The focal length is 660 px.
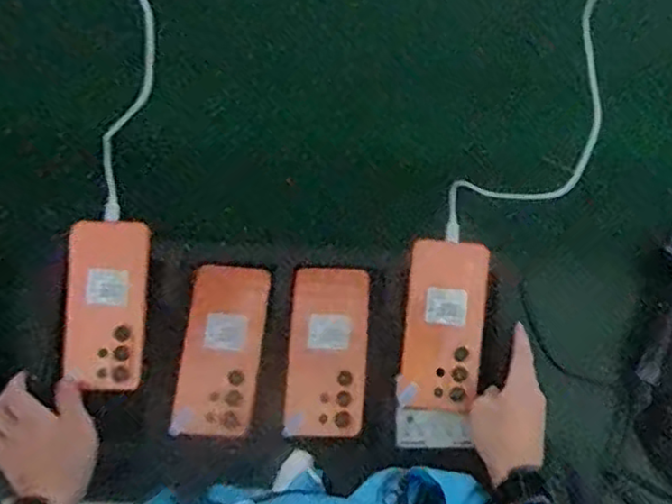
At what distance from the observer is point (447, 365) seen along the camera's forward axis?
0.66 meters

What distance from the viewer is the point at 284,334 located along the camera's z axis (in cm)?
69.8

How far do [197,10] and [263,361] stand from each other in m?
0.34

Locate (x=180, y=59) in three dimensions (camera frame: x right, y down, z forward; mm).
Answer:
(-143, -182, 651)

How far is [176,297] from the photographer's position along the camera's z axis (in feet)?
2.36

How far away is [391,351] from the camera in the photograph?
679mm

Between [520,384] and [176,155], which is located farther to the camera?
[176,155]

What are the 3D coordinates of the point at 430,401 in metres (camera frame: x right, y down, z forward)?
(0.097, 0.152, 0.666)

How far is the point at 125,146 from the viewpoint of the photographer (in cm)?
69.1

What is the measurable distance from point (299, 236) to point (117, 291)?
18.8 cm

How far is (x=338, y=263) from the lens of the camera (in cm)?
69.8

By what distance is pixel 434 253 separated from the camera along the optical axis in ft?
2.21

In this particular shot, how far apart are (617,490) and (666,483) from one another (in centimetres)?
5.3

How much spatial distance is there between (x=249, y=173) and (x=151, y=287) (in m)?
0.15

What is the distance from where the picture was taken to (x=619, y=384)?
2.121ft

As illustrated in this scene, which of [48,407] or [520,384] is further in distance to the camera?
[48,407]

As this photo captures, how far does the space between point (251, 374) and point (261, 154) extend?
0.23 m

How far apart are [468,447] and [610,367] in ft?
0.55

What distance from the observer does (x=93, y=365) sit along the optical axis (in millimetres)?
710

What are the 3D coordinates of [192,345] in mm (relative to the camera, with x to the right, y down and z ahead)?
(-141, 95, 708)

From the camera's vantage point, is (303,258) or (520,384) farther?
(303,258)
